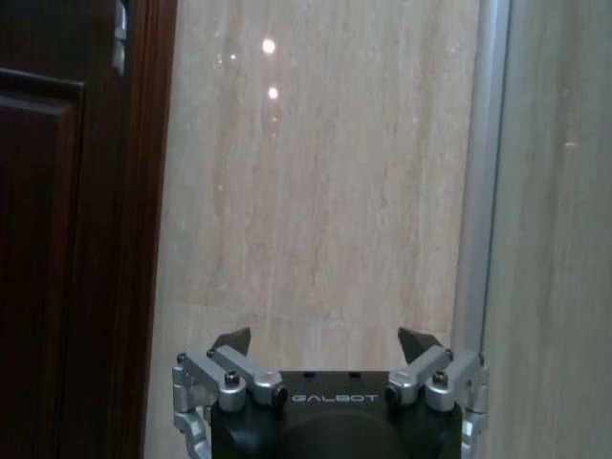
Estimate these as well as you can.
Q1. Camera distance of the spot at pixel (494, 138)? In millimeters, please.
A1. 520

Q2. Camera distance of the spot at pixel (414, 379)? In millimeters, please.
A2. 130

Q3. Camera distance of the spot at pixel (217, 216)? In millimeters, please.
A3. 504

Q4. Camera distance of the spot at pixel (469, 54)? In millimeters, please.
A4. 550

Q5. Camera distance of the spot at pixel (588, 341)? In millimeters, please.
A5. 577

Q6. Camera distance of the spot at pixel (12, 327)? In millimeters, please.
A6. 572

